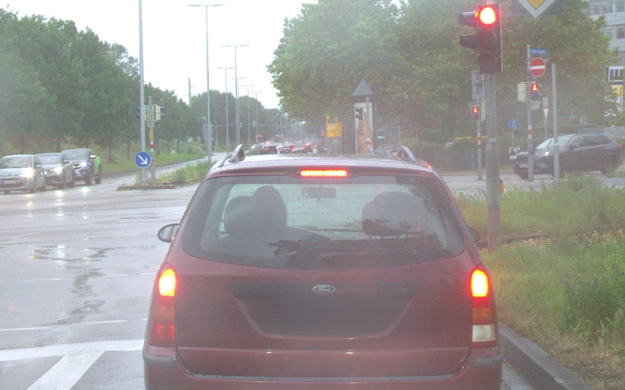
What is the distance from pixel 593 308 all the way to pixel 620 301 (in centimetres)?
22

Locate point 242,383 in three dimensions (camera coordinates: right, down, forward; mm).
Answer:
(-301, 803, 6122)

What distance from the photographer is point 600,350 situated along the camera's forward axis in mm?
9521

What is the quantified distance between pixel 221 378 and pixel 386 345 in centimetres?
72

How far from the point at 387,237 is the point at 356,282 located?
239 millimetres

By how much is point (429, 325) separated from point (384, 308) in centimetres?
21

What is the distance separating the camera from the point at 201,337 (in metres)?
6.15

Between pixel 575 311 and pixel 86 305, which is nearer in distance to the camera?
pixel 86 305

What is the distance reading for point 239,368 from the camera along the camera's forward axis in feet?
20.0

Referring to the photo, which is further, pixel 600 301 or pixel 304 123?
pixel 600 301

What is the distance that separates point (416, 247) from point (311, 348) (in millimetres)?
620

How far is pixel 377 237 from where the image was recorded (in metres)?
6.13

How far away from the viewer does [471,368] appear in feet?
20.1

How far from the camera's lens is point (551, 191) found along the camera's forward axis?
25682 millimetres

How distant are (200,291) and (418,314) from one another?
0.94 m

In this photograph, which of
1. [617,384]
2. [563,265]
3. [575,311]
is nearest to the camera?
[617,384]

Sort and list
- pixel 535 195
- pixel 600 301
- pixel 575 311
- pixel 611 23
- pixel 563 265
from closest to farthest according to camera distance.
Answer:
pixel 611 23
pixel 600 301
pixel 575 311
pixel 563 265
pixel 535 195

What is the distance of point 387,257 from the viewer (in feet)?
20.3

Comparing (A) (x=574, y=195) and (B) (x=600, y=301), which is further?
(A) (x=574, y=195)

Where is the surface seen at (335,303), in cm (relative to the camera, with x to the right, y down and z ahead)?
(10, 46, 611)

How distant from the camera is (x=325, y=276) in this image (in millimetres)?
6123

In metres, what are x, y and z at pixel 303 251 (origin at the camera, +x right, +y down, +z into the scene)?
(-0.04, 0.24, 6.15)

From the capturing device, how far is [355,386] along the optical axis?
606 centimetres
